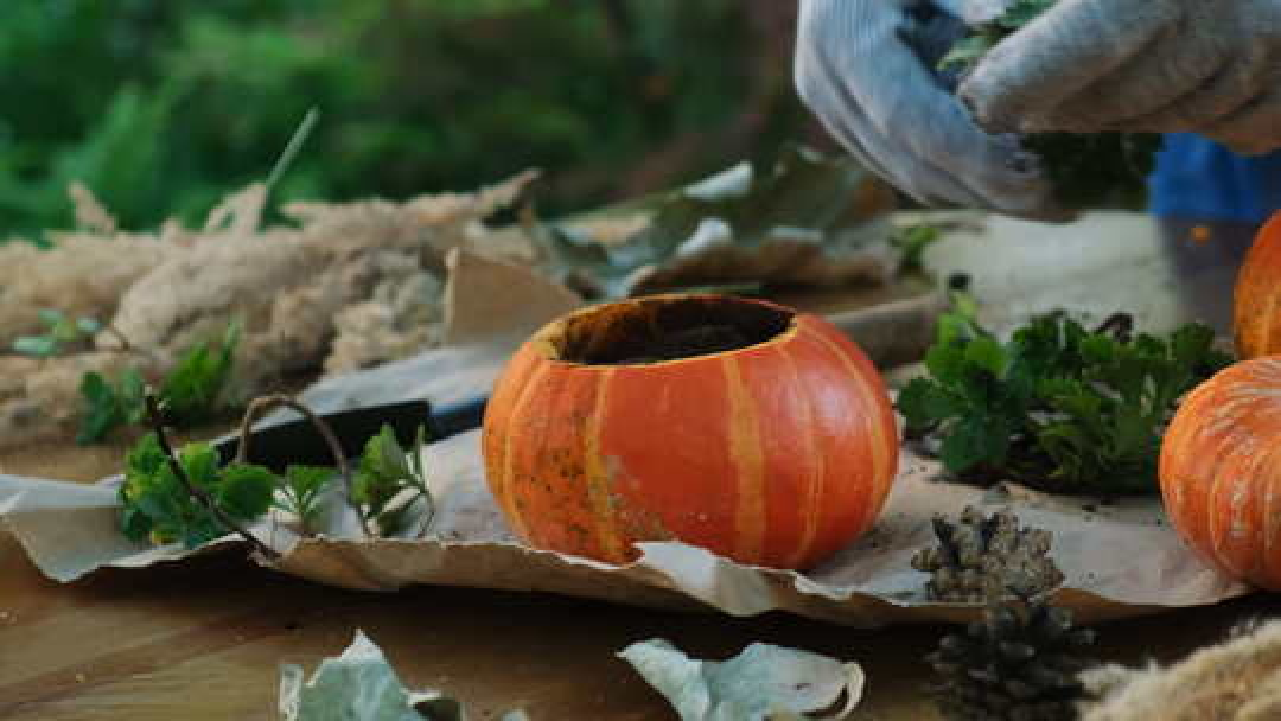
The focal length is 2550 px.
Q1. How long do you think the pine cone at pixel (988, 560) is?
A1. Probably 5.6 centimeters.

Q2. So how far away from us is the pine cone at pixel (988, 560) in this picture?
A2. 102.6 centimeters from the camera.

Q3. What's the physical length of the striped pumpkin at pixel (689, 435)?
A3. Estimated 17.6 centimeters.

